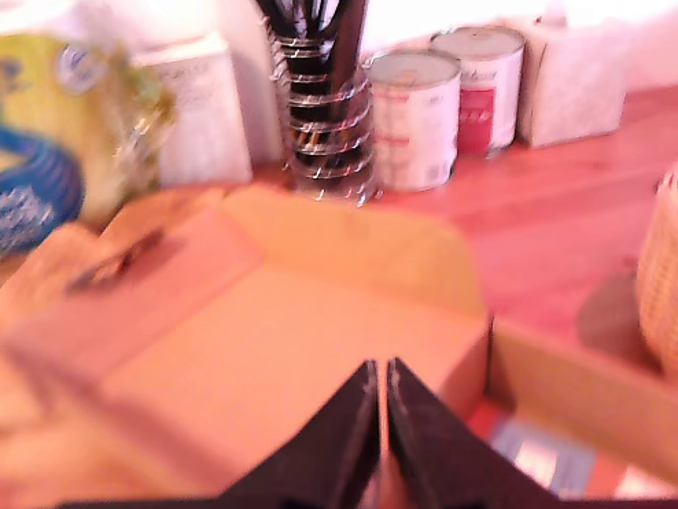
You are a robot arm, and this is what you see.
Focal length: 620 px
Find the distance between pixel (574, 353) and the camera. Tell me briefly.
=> It's about 36.0 centimetres away.
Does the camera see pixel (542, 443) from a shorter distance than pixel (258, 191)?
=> Yes
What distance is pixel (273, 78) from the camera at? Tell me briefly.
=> The depth is 63.3 centimetres.
